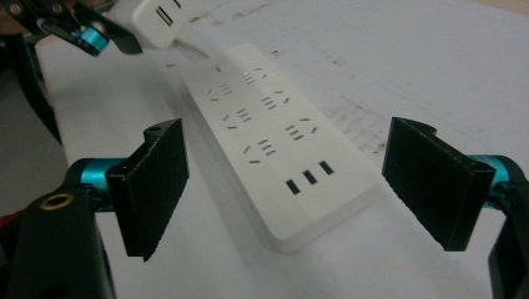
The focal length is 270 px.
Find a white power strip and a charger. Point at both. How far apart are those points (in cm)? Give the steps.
White power strip: pixel (306, 173), depth: about 19.2 cm
Charger: pixel (155, 19), depth: about 19.8 cm
Difference across the image: about 15.7 cm
Depth difference = 19.8 - 19.2 = 0.6 cm
Distance = sqrt(difference across the image^2 + depth difference^2) = sqrt(15.7^2 + 0.6^2) = 15.7 cm
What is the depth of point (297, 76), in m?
0.302
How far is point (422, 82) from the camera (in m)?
0.270
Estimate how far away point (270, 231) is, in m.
0.171
